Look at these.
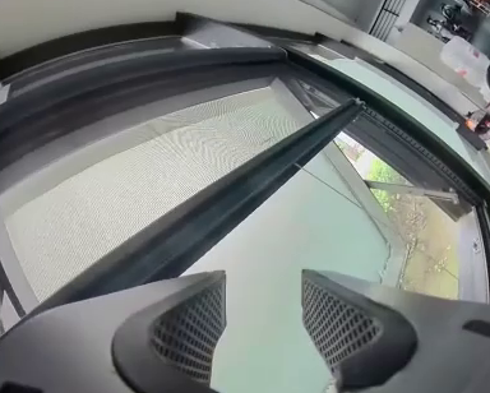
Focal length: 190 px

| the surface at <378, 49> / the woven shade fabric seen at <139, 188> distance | 328.6 cm |
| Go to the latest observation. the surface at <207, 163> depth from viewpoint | 40.0 cm |
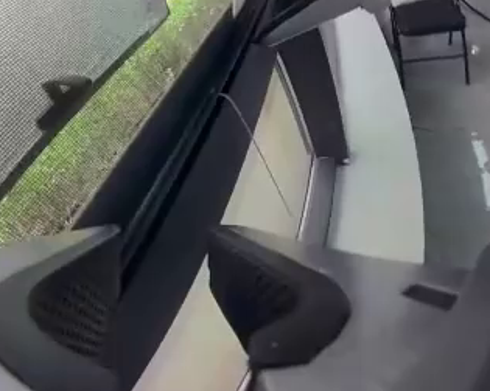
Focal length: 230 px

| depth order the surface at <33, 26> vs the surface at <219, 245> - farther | the surface at <33, 26> |
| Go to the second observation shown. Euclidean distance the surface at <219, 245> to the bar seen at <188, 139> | 8.7 cm |
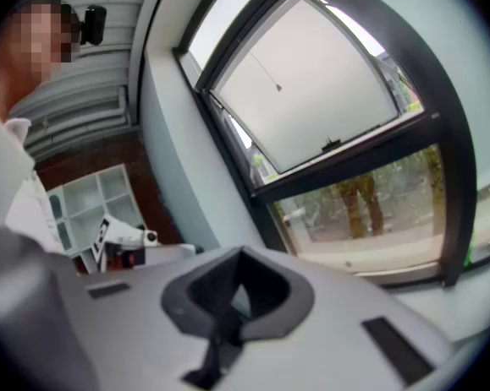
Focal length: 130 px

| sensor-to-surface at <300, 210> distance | 90.5 cm |
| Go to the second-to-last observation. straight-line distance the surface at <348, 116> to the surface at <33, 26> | 111.7 cm |
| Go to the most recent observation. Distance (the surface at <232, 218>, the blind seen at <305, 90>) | 77.1 cm |
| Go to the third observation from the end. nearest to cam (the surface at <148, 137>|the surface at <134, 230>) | the surface at <134, 230> |
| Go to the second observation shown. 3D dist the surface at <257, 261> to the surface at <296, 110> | 74.2 cm |
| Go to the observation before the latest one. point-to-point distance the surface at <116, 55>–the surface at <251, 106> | 35.0 cm |
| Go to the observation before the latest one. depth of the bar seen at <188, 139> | 15.6 cm |
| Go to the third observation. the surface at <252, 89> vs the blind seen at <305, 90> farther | the surface at <252, 89> |
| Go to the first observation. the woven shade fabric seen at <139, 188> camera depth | 32.9 cm |
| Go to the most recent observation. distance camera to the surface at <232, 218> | 66.0 cm |
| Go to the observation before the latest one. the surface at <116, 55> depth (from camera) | 37.4 cm |
